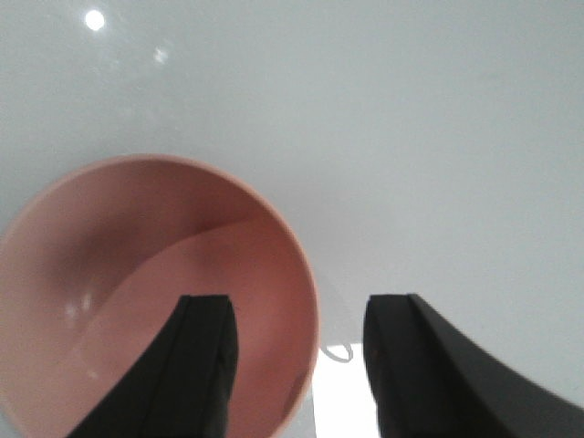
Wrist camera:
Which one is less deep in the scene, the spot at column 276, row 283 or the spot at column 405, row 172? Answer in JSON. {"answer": "spot at column 276, row 283"}
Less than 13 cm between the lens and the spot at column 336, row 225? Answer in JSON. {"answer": false}
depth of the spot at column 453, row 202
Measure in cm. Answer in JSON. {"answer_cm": 24.8}
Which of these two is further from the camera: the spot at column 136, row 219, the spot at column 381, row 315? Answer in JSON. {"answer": "spot at column 136, row 219"}
